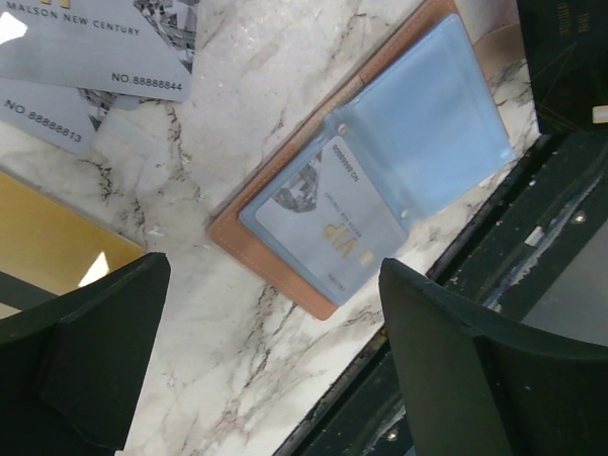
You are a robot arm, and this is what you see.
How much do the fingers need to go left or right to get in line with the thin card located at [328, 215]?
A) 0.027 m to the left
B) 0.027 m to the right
B
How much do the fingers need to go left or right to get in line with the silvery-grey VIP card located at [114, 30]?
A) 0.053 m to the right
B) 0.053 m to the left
B
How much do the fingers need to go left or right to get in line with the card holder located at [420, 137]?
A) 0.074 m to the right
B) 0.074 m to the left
A
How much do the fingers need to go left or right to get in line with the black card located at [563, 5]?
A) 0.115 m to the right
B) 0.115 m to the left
A
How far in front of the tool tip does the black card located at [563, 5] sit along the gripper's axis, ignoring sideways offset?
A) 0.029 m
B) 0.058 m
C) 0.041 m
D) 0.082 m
D
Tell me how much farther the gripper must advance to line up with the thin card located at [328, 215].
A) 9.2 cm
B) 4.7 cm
B
